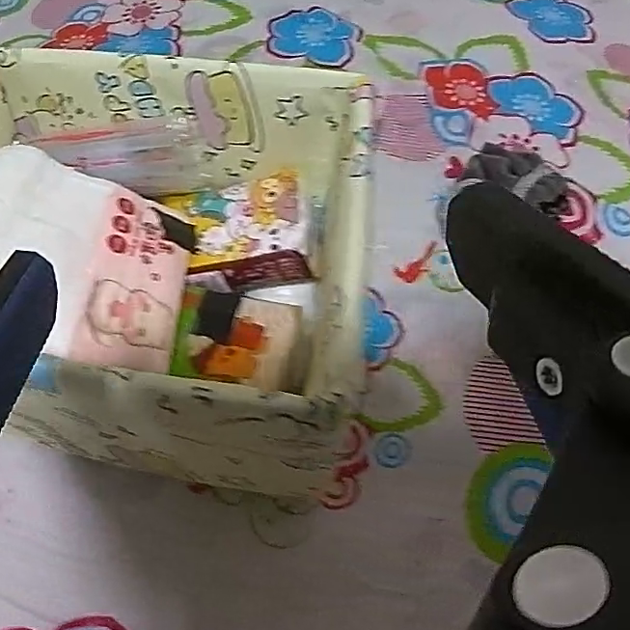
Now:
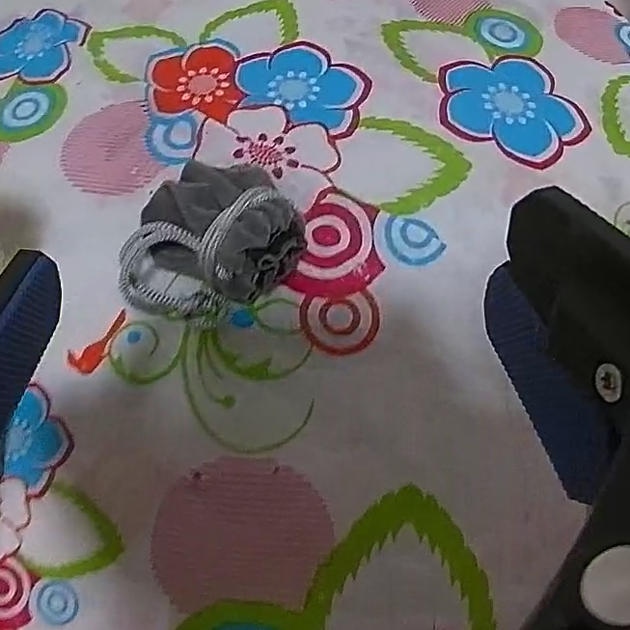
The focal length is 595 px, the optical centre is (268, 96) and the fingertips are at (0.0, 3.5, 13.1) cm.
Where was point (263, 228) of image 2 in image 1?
[554, 190]
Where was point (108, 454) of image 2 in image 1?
[430, 340]
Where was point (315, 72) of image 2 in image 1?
[544, 97]
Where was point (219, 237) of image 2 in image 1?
[524, 192]
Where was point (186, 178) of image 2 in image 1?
[487, 153]
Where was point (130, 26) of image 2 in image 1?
[397, 35]
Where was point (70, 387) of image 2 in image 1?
[398, 291]
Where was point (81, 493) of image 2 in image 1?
[411, 367]
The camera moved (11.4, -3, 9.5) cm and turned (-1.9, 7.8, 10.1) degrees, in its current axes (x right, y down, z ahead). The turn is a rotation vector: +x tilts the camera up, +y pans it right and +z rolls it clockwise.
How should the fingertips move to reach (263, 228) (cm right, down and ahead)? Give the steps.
In image 1: (554, 190)
Lens distortion: too large to triangulate
Depth ≈ 20.0 cm
Right of the camera = (x - centre x) * depth / focal length = (263 - 268) * 20.0 / 595 = -0.2 cm
Down from the camera = (y - centre y) * depth / focal length = (228 - 96) * 20.0 / 595 = 4.4 cm
Offset = (right, down, depth) - fingertips = (-0.2, 4.4, 20.0) - (0.0, 3.5, 13.1) = (-0.2, 0.9, 6.9) cm
Would the fingertips close on that exact spot? no
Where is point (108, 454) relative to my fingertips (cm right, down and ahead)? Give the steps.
In image 1: (430, 340)
Lens distortion: too large to triangulate
Depth ≈ 17.2 cm
Right of the camera ≈ -5.5 cm
Down from the camera ≈ 12.3 cm
Offset = (right, down, depth) - fingertips = (-5.5, 12.3, 17.2) - (0.0, 3.5, 13.1) = (-5.5, 8.8, 4.1) cm
Would the fingertips close on that exact spot? no
